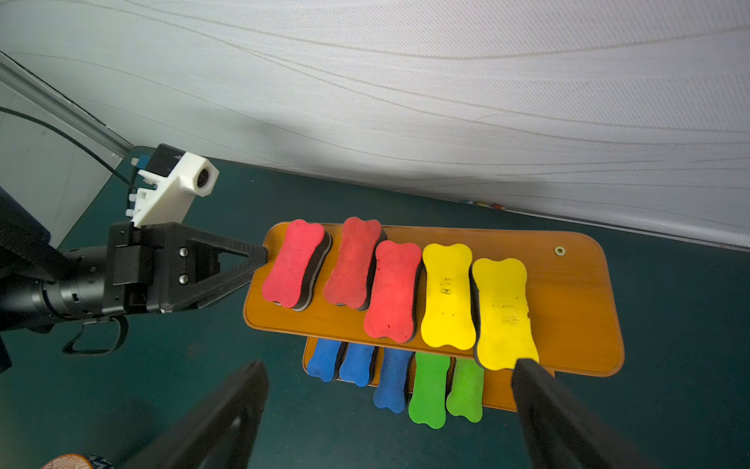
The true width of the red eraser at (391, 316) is 33 mm.
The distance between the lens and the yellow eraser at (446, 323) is 178 mm.
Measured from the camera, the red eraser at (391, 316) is 191 mm away.
